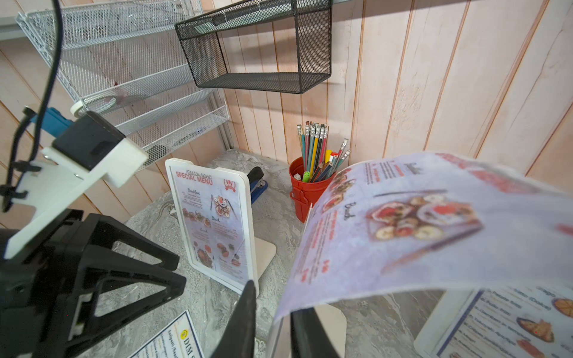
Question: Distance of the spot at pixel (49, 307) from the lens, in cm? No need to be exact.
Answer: 12

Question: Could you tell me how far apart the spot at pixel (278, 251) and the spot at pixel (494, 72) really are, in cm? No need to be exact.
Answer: 45

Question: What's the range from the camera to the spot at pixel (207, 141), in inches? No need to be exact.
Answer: 30

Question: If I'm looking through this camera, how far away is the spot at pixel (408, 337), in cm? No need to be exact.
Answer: 28

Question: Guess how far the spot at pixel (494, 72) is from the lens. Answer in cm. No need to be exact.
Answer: 30

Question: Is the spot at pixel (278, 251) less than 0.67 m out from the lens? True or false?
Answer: true

